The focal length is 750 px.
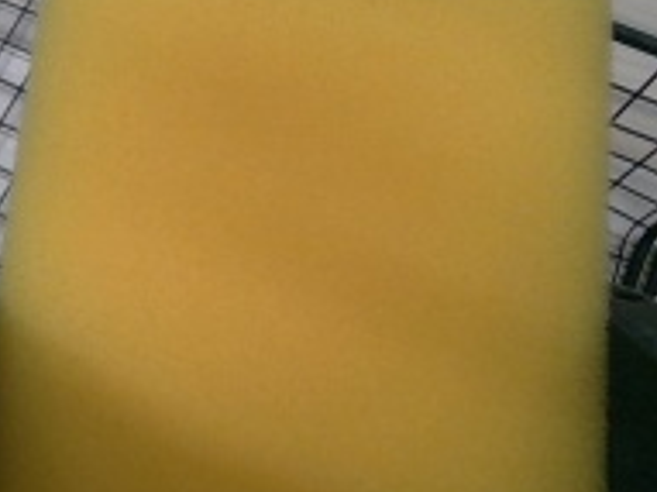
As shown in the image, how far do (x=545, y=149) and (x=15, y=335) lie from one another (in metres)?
0.062

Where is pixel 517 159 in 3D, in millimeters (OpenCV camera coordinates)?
(20, -9, 86)

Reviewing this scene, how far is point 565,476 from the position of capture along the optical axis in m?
0.084

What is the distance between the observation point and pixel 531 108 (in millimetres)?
87

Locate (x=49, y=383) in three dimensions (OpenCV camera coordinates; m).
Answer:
(-0.030, 0.015, 0.077)

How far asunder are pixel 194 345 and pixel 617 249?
0.567 ft

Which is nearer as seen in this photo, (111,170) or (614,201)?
(111,170)

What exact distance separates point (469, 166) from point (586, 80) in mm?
16

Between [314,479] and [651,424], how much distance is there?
0.111 feet

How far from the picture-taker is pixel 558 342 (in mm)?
85

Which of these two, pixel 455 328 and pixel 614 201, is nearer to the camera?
pixel 455 328

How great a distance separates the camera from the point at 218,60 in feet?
0.273

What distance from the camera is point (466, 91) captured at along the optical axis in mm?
86

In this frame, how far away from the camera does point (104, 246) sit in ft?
0.261

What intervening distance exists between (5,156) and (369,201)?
168 millimetres

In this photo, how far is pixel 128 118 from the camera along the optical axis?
8.1cm

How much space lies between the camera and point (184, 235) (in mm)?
81

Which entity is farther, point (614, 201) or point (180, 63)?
point (614, 201)

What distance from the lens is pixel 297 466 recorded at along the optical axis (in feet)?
0.260

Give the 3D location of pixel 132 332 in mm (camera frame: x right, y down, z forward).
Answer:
(-21, 9, 79)
